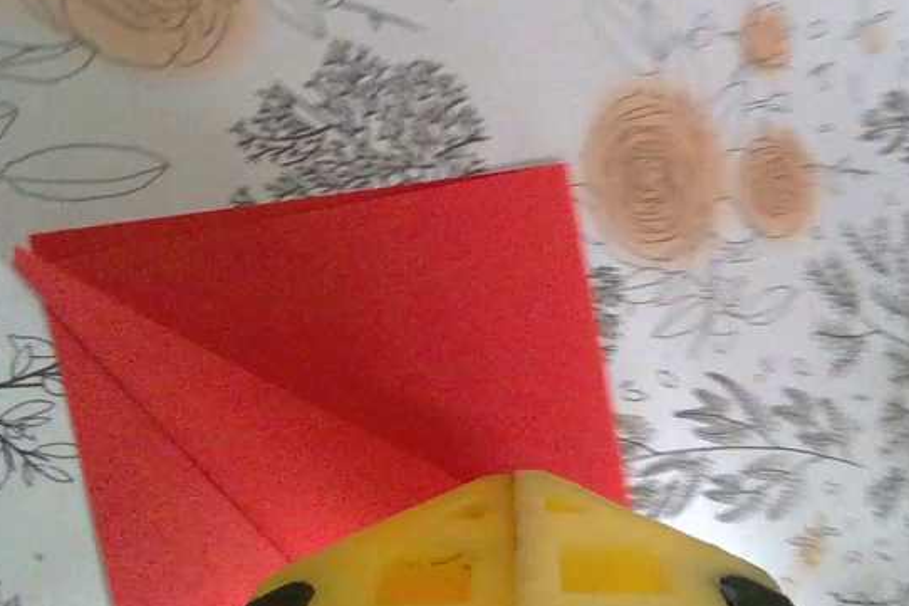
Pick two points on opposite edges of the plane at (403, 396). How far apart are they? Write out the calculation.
Real size: about 9.4 cm
Edges: (83, 460), (600, 358)
Size in the image = sqrt((600 - 83)^2 + (460 - 358)^2) = 527 px
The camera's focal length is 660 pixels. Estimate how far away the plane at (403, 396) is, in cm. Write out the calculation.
Distance from the camera = focal length * real size / size in the image = 660 * 9.4 / 527 = 11.8 cm
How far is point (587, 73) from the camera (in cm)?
14.1
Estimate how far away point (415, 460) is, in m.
0.119
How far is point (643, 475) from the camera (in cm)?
14.7
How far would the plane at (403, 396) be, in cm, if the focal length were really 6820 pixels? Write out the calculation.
Distance from the camera = focal length * real size / size in the image = 6820 * 9.4 / 527 = 121.6 cm
